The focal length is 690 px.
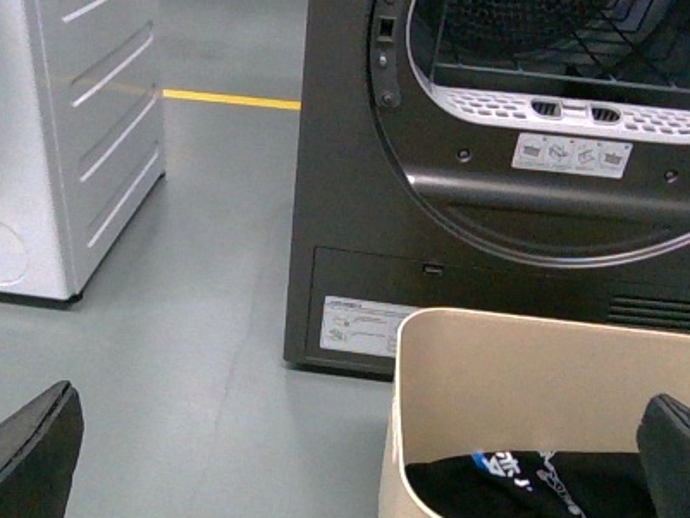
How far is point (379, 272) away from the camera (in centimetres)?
79.9

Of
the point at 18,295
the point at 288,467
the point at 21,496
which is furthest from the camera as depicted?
the point at 18,295

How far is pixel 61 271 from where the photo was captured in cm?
91.3

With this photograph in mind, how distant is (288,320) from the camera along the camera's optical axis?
2.758 ft

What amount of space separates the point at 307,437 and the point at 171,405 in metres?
0.167

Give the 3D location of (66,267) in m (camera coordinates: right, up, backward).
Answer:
(-0.384, -0.012, -0.919)

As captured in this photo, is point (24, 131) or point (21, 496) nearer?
point (21, 496)

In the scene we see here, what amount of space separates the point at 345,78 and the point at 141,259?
1.744 feet

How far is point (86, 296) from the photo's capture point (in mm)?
977

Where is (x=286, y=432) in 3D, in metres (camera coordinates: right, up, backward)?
(-0.068, -0.200, -0.782)

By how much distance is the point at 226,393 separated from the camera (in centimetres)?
82.8

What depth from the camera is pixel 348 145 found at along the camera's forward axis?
73.5 centimetres

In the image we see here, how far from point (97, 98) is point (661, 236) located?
742 mm

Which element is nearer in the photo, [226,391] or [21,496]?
[21,496]

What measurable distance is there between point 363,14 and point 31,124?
16.89 inches

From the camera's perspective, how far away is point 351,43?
2.260ft

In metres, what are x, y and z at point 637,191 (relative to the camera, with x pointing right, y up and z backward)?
(0.313, 0.072, -0.765)

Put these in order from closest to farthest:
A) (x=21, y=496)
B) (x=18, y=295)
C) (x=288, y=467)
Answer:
1. (x=21, y=496)
2. (x=288, y=467)
3. (x=18, y=295)

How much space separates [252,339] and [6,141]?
40.3 cm

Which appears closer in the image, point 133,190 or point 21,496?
point 21,496

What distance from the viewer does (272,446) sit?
76.0 cm

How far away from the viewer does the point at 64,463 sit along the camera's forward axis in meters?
0.091

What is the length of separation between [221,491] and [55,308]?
416 mm
